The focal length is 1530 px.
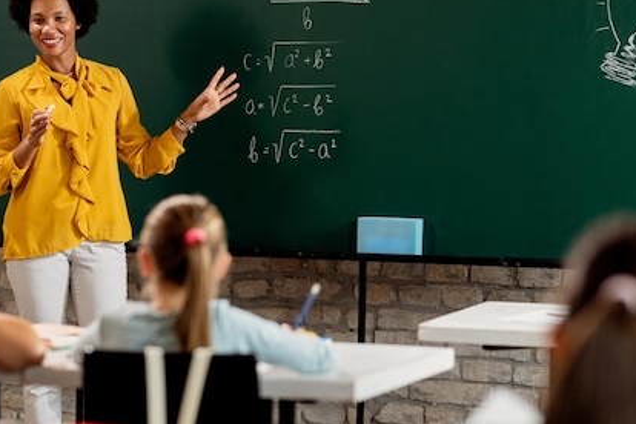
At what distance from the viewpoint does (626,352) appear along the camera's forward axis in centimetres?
150

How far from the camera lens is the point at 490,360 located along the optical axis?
5.93 m

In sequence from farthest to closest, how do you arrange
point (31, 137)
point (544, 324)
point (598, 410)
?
point (31, 137) > point (544, 324) > point (598, 410)

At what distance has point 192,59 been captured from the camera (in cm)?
595

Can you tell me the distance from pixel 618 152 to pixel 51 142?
2.03m

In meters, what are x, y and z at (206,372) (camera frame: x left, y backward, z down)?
(0.21, -2.90, 0.30)

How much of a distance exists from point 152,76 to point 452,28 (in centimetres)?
119

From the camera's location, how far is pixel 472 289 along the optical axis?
591 cm

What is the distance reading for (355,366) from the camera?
335cm

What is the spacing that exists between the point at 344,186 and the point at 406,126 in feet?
1.07

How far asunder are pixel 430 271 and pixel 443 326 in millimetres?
1952

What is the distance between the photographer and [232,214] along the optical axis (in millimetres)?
5900

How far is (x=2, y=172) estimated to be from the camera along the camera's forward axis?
538 centimetres

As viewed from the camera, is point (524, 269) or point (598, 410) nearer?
point (598, 410)

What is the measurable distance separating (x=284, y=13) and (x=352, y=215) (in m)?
0.82

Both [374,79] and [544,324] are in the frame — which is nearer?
[544,324]

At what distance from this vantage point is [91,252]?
5428 millimetres

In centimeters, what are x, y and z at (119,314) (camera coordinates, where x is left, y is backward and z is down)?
(41, -317, 21)

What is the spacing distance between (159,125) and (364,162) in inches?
32.9

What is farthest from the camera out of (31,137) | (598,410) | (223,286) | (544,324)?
(223,286)

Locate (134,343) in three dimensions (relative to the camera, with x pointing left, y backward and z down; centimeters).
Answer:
(37, -313, 27)

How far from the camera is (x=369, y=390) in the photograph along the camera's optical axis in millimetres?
3180

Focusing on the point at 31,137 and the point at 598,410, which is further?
the point at 31,137
